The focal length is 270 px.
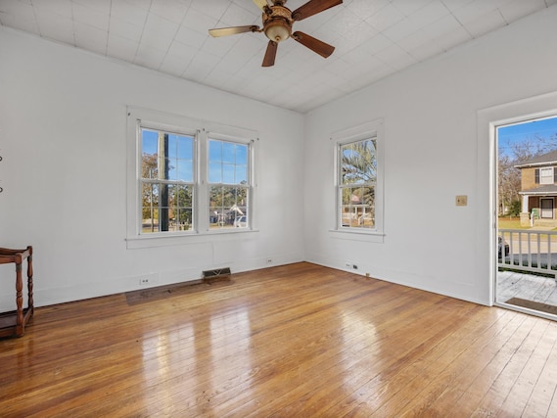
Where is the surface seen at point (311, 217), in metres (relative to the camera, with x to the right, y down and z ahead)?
(0.68, 0.18, 5.37)

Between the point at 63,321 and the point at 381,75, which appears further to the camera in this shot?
the point at 381,75

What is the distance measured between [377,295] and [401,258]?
0.78 meters

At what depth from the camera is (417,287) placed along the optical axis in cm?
363

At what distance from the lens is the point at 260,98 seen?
15.7ft

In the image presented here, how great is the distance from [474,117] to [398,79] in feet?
4.02

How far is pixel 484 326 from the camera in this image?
8.21ft

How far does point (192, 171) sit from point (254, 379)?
325cm

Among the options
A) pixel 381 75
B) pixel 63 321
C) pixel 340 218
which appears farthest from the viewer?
pixel 340 218

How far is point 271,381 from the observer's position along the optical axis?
1749 millimetres

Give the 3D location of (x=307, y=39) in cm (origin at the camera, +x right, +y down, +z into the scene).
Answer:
(28, -159, 249)

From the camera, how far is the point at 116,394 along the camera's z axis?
1.65 meters

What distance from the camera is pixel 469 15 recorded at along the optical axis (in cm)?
267

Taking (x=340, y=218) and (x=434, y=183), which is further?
(x=340, y=218)

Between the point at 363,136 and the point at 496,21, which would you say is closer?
the point at 496,21

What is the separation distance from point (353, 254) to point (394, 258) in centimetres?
76

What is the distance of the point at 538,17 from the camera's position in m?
2.64

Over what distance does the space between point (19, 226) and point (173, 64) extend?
2.69m

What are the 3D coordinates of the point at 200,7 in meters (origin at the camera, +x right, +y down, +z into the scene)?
(-0.76, -1.96, 2.59)

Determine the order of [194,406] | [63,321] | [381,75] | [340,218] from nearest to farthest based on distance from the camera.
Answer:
1. [194,406]
2. [63,321]
3. [381,75]
4. [340,218]

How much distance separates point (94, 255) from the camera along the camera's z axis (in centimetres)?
341

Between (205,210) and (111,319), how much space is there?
1.98m

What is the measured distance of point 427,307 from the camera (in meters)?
2.97
